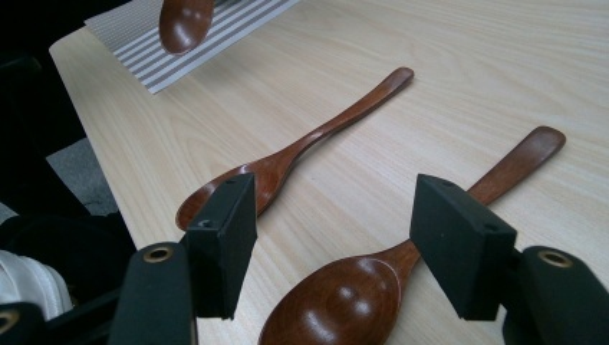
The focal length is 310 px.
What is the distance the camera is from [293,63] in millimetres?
277

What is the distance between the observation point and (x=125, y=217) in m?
0.21

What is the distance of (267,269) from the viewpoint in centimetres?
16.4

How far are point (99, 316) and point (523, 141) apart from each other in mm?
198

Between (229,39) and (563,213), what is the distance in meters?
0.32

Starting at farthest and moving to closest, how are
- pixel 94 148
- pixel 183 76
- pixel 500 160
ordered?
pixel 183 76, pixel 94 148, pixel 500 160

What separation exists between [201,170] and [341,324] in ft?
0.47

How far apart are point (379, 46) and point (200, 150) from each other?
169mm

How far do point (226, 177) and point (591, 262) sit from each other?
0.19 meters

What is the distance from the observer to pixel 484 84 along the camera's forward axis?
206 mm

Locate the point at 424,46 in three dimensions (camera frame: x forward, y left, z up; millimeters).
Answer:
(246, -95, 99)

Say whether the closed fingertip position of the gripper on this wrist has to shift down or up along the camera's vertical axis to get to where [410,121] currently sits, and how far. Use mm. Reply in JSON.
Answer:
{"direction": "up", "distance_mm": 39}

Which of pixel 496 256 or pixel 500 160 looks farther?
pixel 500 160

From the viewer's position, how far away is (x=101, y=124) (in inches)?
11.68

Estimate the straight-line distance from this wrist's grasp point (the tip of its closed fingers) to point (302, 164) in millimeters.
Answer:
91

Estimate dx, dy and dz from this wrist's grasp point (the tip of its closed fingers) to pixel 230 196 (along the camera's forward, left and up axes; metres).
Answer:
(-0.027, 0.029, 0.000)

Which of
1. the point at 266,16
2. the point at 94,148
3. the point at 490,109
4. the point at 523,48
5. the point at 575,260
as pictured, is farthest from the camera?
the point at 266,16

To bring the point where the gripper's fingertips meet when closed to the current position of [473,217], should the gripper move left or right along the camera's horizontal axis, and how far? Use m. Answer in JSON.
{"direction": "right", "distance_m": 0.031}

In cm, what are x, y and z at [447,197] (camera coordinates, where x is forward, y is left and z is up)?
(8.3, -3.8, -0.7)

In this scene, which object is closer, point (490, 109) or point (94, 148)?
point (490, 109)

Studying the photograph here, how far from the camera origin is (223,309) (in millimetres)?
72

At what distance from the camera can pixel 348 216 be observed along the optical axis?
0.17 metres

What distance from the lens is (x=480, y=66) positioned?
21.7 cm

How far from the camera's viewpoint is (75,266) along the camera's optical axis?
0.28 metres

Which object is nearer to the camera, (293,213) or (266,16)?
(293,213)

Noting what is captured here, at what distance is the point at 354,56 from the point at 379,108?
2.74 inches

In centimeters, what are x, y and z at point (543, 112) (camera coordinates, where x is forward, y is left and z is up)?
(18.1, -14.0, 3.5)
